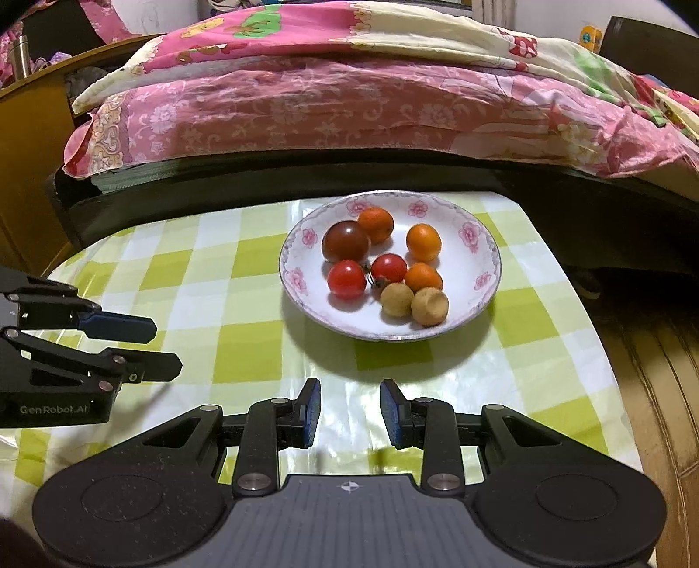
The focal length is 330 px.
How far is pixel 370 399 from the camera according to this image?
0.211 meters

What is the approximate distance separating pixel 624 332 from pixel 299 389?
74.6 cm

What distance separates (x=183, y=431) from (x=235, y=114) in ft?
1.138

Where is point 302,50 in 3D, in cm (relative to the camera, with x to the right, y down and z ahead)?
(-5.8, -29.3, 28.0)

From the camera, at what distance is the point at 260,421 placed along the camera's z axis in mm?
83

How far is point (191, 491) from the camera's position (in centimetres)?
4.8

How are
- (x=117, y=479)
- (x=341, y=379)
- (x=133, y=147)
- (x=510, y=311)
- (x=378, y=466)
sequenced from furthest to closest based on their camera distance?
(x=133, y=147) → (x=510, y=311) → (x=341, y=379) → (x=378, y=466) → (x=117, y=479)

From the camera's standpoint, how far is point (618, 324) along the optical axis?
22.41 inches

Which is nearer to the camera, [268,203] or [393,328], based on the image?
[393,328]

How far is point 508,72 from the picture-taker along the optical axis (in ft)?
0.958

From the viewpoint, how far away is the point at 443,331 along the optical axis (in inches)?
7.88

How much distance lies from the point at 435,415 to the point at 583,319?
22.9 centimetres

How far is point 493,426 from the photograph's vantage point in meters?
0.077

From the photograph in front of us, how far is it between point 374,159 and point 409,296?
0.192 m

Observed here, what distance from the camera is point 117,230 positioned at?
1.248 feet

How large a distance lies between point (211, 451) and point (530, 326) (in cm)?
24.4

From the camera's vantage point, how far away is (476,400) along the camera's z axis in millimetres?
202

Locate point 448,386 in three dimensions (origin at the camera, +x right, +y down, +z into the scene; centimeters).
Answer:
(6.6, 5.4, 21.1)

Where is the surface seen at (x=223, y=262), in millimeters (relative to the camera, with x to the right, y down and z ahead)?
(-132, -46, 311)

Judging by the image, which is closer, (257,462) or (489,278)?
(257,462)

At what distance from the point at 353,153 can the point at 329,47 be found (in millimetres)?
135

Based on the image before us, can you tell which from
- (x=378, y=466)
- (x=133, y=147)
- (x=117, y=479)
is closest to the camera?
(x=117, y=479)

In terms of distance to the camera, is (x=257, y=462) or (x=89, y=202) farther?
(x=89, y=202)
